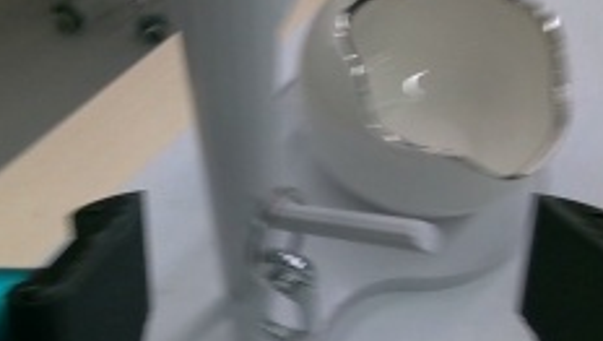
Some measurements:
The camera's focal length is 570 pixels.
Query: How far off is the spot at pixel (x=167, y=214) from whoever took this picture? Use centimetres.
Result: Approximately 31.7 cm.
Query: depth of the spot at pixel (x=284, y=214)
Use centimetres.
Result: It's 15.5 cm away.
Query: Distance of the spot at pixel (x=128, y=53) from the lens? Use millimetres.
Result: 1292 mm, roughly.
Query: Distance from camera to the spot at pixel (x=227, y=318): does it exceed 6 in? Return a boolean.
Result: true
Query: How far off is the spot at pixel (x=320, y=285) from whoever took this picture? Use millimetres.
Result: 283 mm.
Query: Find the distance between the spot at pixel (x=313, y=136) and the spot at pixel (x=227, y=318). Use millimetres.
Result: I get 97 mm.
